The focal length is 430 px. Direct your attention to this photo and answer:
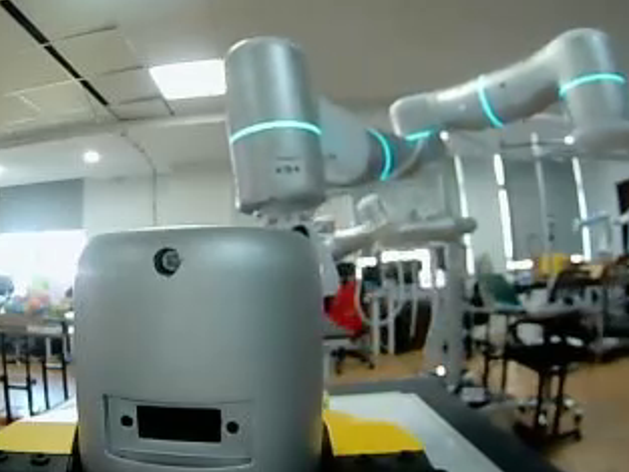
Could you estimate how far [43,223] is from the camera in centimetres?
457.8

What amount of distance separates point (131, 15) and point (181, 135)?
202.2 centimetres

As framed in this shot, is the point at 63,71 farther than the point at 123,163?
No

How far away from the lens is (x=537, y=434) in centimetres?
190.5

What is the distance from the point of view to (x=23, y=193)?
4.58m

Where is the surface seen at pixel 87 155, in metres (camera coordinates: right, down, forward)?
(-2.545, -0.934, 4.280)

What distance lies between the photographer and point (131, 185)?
488.4 cm

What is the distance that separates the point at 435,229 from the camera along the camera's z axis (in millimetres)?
2075

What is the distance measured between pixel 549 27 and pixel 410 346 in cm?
356.4

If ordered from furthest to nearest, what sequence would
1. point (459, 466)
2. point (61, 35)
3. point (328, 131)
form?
point (61, 35) → point (328, 131) → point (459, 466)

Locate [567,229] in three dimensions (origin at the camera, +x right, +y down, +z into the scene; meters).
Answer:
(3.002, -0.058, 4.347)

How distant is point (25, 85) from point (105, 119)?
3.487 ft

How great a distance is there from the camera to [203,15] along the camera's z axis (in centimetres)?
241.4

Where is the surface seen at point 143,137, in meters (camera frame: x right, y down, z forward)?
(-1.755, -1.045, 4.109)

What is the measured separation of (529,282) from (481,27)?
2886 mm

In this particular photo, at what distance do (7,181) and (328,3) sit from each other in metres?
4.68

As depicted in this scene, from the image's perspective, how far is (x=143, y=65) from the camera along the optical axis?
2.90 meters

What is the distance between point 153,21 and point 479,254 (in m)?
4.46

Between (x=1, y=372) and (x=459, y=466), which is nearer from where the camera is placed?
(x=459, y=466)

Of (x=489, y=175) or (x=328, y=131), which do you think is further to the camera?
(x=489, y=175)

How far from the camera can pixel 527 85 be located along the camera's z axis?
1.973ft

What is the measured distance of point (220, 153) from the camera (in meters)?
4.85

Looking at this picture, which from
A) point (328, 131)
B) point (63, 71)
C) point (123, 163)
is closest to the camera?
point (328, 131)
